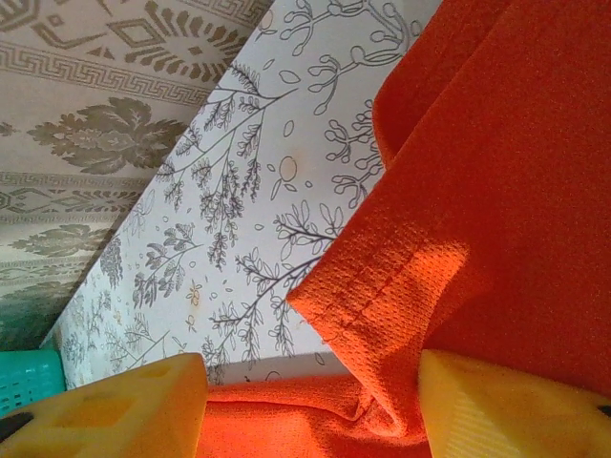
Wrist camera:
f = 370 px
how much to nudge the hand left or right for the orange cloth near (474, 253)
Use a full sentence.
The arm's lateral step to align the jaws with the orange cloth near (474, 253) is 35 mm right.
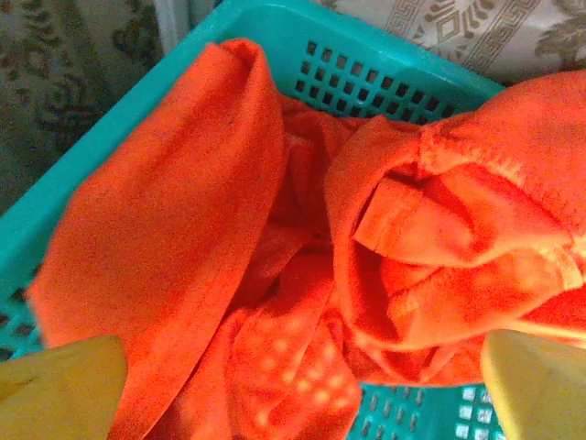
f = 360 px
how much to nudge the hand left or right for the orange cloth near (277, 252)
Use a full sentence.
The arm's lateral step to align the jaws with the orange cloth near (277, 252) is 13 mm left.
